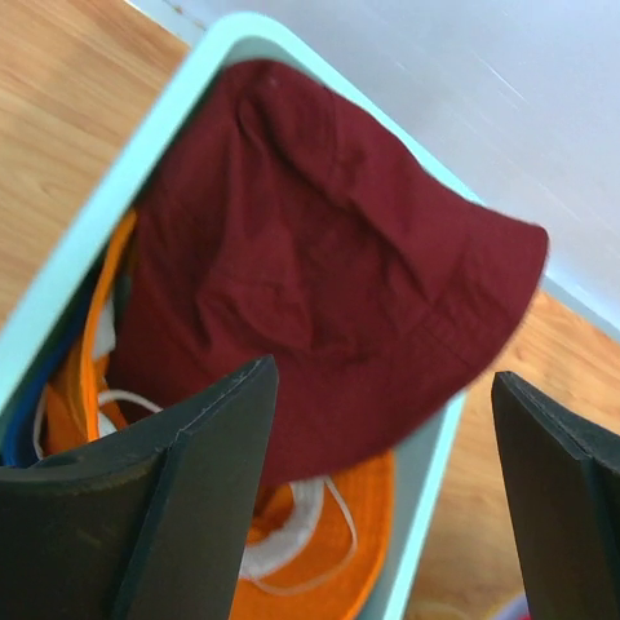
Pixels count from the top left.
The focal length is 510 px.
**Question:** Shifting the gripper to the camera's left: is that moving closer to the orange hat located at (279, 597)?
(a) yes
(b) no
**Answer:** (a)

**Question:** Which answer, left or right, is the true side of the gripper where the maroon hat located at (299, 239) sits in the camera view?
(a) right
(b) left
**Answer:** (b)

